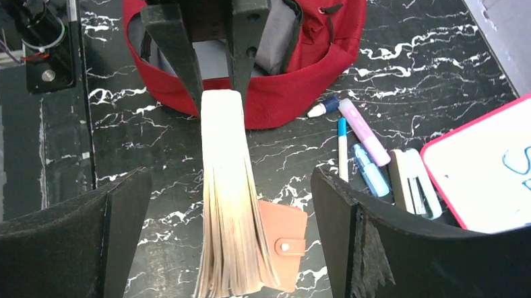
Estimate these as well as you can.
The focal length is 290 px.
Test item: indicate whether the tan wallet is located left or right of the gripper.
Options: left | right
right
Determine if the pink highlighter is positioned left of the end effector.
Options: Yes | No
No
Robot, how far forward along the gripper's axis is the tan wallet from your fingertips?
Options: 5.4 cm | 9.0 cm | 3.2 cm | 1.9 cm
9.0 cm
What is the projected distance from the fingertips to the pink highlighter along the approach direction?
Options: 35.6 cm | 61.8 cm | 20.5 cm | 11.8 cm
20.5 cm
